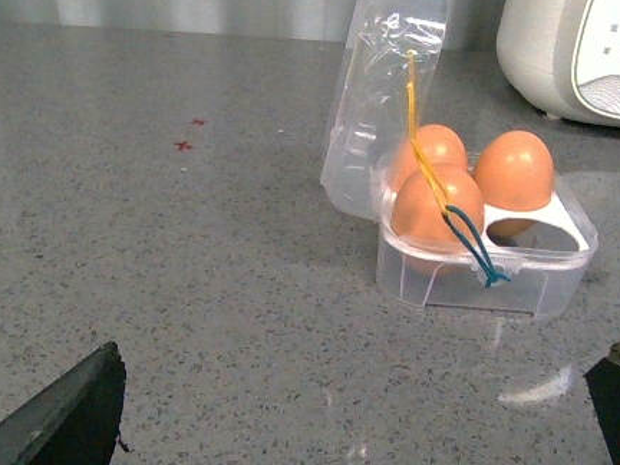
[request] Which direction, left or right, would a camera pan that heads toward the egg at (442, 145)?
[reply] right
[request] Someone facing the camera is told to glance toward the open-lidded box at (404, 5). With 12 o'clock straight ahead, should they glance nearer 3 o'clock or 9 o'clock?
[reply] 9 o'clock
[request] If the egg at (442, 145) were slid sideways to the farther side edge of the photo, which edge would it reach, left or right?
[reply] left
